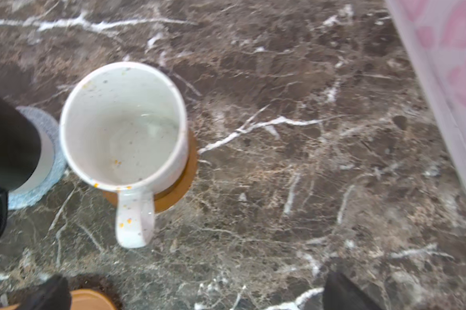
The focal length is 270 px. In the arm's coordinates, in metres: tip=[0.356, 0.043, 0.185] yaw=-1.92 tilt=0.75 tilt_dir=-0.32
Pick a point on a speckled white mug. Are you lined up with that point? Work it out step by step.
Speckled white mug: pixel (125, 113)
Spot straight below the gripper: (197, 244)
Error right in the image ≈ -0.070 m
Error up in the image ≈ 0.115 m
Image right, in the arm's axes = (cos(yaw), sin(yaw)) = (cos(-1.92), sin(-1.92)) = (-0.342, -0.940)
Image up, in the arm's axes = (-sin(yaw), cos(yaw)) = (0.940, -0.342)
Move = error right × image right + error up × image up = -0.070 × (-0.342, -0.940) + 0.115 × (0.940, -0.342) = (0.132, 0.026) m
Goal = tip + move = (0.356, 0.043) + (0.132, 0.026) = (0.488, 0.069) m
Distance to move = √(0.132² + 0.026²) = 0.135 m
Lined up (within 0.02 m)? 0.135 ≥ 0.02, so no
